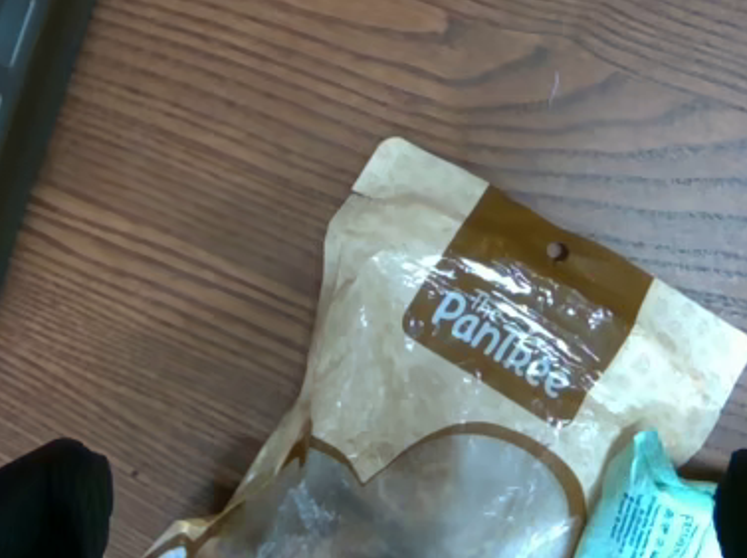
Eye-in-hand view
To grasp the tan Panitee pouch located at (512, 351), the jaws have to slide right.
In this image, the depth of the tan Panitee pouch located at (512, 351) is roughly 22.3 cm.
